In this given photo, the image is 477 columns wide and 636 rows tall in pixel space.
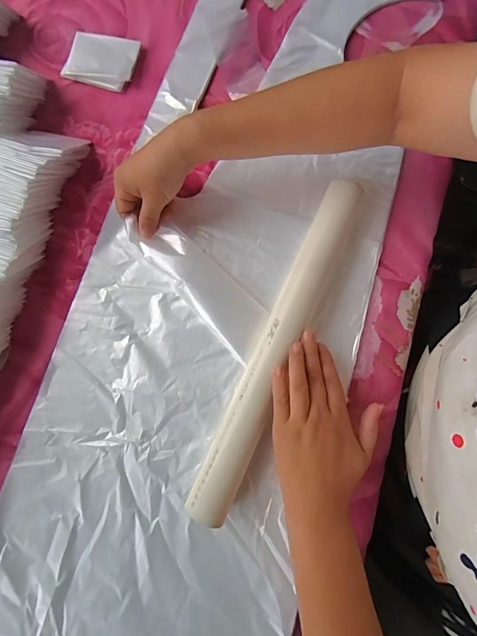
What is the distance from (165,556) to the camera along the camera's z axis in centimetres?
36.1

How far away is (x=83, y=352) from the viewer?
1.248 ft

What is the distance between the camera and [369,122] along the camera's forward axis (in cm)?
27.9

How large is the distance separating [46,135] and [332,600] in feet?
1.764

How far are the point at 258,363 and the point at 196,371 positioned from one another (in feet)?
0.247

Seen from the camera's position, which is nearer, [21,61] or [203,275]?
[203,275]

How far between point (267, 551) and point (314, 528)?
0.299ft

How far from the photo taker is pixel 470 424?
240 millimetres

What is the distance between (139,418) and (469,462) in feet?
0.952

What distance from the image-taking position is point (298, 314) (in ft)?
1.132

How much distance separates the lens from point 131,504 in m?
0.366

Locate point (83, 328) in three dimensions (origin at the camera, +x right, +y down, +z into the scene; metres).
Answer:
(-0.169, 0.008, 0.381)

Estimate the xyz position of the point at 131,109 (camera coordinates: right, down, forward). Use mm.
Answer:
(-135, -264, 410)

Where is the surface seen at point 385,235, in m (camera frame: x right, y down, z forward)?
(0.166, -0.096, 0.379)

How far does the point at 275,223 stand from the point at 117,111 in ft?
0.813

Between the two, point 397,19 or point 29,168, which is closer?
point 29,168

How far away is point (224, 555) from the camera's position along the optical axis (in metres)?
0.356

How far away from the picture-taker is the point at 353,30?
406mm

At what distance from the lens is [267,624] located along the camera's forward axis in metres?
0.347

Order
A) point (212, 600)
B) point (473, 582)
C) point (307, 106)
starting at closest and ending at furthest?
point (473, 582), point (307, 106), point (212, 600)

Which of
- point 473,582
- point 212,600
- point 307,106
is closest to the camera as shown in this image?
point 473,582

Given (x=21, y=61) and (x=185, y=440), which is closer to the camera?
(x=185, y=440)

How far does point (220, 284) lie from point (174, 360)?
0.096 meters
